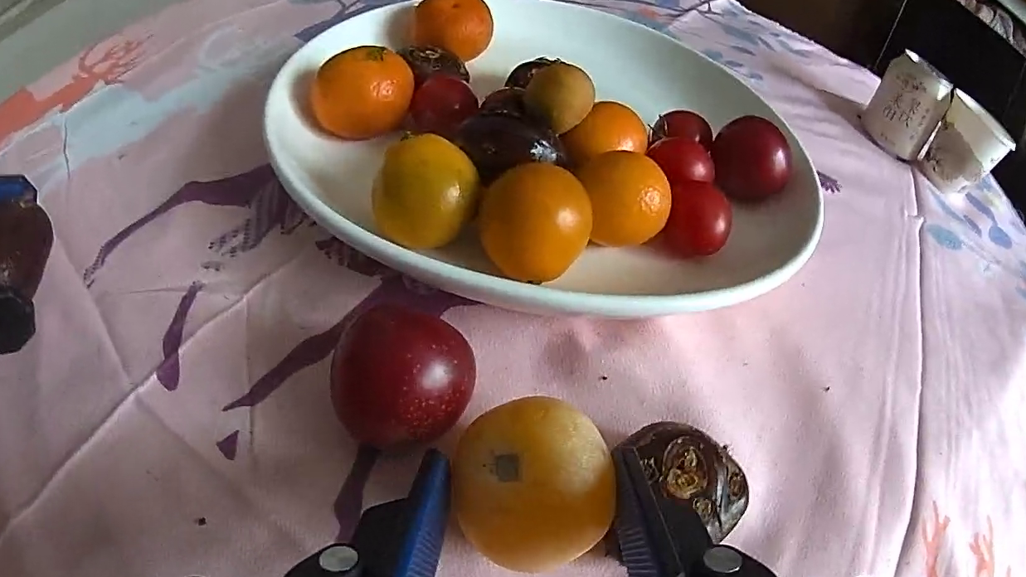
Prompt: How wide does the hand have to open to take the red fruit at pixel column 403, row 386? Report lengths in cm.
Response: That'd be about 3.7 centimeters.

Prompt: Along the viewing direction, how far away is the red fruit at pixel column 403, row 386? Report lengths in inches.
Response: Depth: 4.7 inches.

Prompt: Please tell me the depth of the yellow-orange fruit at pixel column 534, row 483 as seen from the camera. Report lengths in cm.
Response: 10.9 centimeters from the camera.

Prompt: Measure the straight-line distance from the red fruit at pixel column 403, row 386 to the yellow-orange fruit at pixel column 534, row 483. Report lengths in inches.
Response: Approximately 1.5 inches.

